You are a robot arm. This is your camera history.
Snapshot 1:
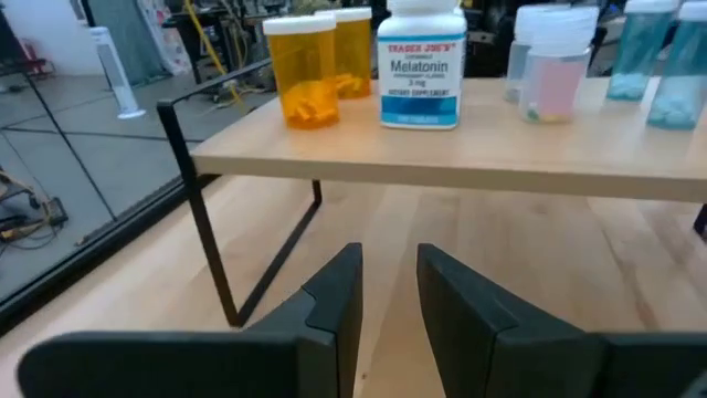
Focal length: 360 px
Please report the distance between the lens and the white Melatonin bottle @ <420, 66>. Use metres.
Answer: Roughly 0.20 m.
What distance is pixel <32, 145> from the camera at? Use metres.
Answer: Looks like 3.38 m.
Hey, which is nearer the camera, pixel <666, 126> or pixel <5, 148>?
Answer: Closer: pixel <666, 126>
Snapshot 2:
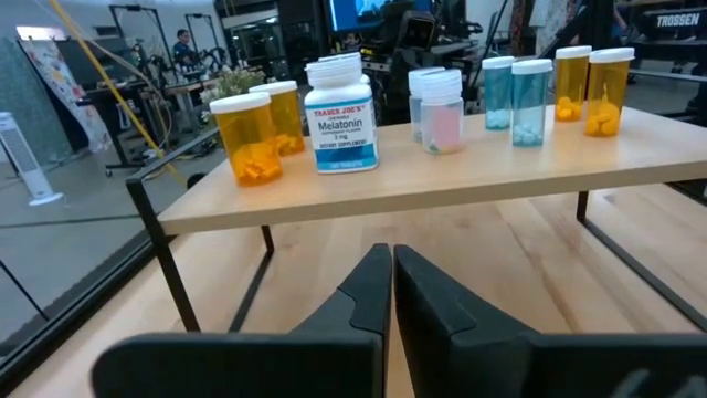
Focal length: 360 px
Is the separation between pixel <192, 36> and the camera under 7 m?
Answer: yes
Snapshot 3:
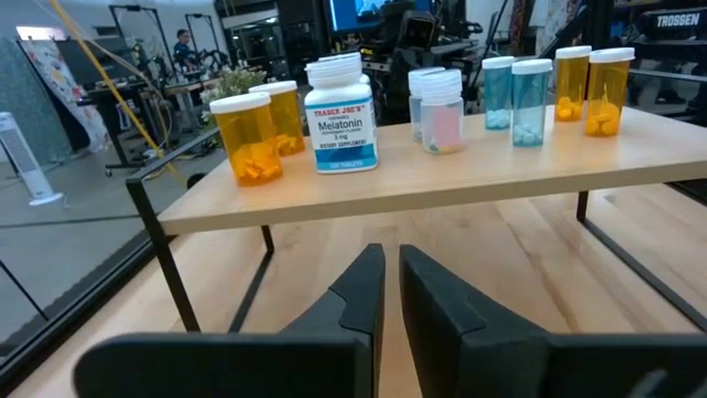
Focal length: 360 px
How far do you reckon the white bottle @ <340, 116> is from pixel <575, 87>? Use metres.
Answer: approx 0.21 m
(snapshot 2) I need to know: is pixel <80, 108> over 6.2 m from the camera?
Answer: no
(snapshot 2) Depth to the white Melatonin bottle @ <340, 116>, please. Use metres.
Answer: 0.26 m from the camera.
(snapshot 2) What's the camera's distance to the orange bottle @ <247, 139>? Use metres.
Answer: Estimated at 0.27 m.
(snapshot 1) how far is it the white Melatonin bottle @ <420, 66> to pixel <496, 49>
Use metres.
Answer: roughly 0.28 m
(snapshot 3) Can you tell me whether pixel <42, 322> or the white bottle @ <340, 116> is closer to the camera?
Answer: It looks like the white bottle @ <340, 116> is nearer.
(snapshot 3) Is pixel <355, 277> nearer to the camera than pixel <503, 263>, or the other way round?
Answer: The closer one is pixel <355, 277>.
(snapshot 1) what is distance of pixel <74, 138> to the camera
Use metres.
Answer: I'd say 3.47 m.
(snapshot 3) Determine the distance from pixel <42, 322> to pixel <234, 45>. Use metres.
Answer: Roughly 3.81 m in a straight line.
